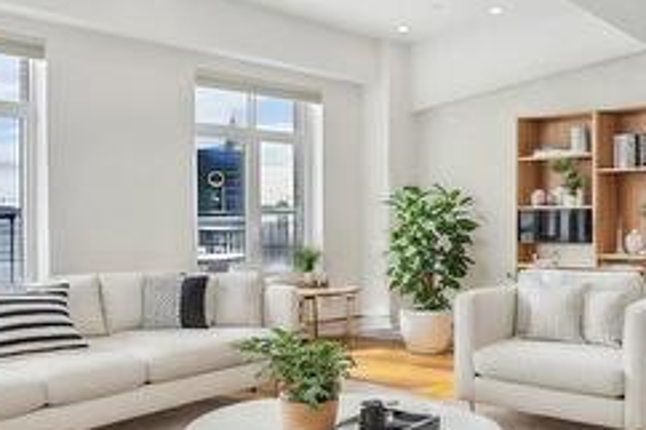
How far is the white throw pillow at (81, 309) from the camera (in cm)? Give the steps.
Edge pixels: (78, 274), (89, 338)
Actual size ~ 36.4 cm
Size in pixels = sqrt((89 - 78)**2 + (338 - 274)**2) = 65 px
Focal length ~ 720 px
Depth = focal length * actual size / size in pixels = 720 * 36.4 / 65 = 403.2 cm
